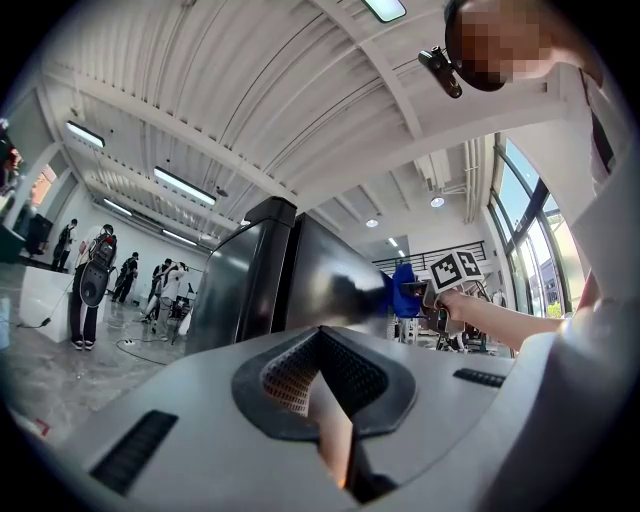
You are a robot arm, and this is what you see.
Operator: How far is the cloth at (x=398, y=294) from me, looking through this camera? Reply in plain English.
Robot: Roughly 0.37 metres from the viewpoint.
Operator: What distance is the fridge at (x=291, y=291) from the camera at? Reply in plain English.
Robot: 0.14 metres from the camera.
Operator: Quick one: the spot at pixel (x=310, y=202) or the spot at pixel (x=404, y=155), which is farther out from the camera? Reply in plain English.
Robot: the spot at pixel (x=310, y=202)
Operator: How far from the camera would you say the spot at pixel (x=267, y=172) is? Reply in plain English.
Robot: 2.09 metres or so.
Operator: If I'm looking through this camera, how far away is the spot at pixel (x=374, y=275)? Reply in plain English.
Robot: About 0.30 metres from the camera.
